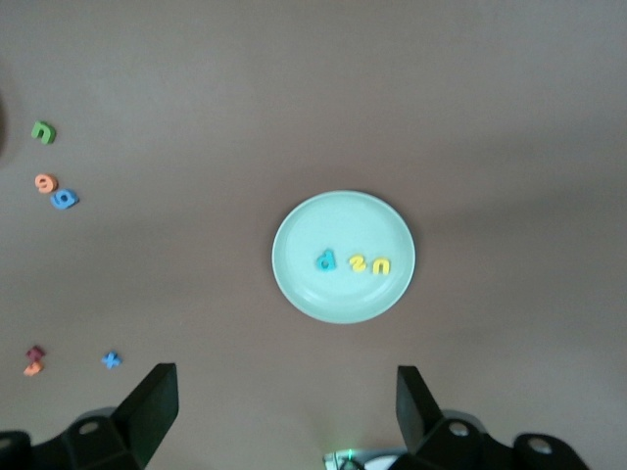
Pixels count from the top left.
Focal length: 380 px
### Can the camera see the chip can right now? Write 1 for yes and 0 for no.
0

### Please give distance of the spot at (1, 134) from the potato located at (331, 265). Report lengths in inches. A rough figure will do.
Not visible.

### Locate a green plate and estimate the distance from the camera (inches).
(343, 220), 21 inches

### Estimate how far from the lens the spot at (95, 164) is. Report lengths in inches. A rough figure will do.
~21 inches.

